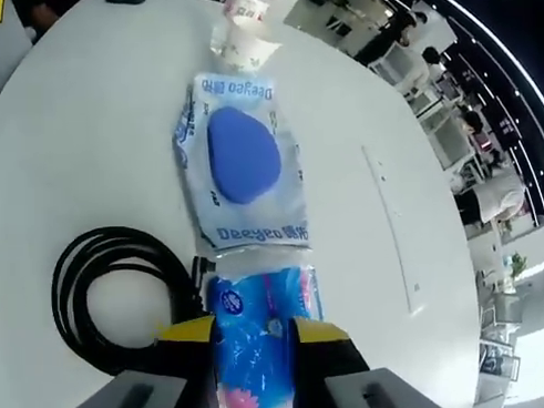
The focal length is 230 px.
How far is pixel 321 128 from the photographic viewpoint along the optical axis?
0.347 meters

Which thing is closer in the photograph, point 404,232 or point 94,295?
point 94,295

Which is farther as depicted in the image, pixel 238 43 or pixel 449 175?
pixel 449 175

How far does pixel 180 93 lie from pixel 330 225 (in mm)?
235

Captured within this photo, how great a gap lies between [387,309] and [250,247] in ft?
0.727

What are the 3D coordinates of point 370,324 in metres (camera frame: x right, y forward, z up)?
(0.123, 0.241, -0.144)

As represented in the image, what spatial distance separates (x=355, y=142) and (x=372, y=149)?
0.183 feet

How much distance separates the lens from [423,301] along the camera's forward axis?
0.323 meters

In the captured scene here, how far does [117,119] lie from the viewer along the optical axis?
0.611 feet

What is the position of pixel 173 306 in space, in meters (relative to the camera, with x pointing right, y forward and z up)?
(-0.072, 0.150, -0.075)

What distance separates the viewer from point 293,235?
21.1 cm

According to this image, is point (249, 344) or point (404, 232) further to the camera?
point (404, 232)

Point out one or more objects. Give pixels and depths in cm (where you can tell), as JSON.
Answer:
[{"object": "blue packet", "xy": [254, 333], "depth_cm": 14.9}, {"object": "black cable coil", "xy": [113, 289]}]

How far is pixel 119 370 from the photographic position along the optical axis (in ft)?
0.345

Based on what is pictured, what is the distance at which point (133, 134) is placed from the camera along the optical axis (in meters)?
0.189

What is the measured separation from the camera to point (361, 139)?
0.405 m

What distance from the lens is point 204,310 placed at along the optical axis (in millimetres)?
158

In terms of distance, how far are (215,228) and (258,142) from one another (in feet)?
0.355
